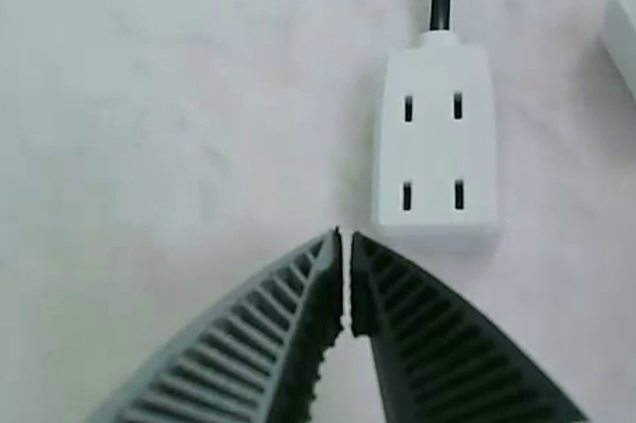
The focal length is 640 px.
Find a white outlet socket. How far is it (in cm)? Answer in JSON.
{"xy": [435, 138], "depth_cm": 14.8}
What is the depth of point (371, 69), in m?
0.180
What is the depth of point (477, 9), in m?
0.179
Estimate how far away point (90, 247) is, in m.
0.181
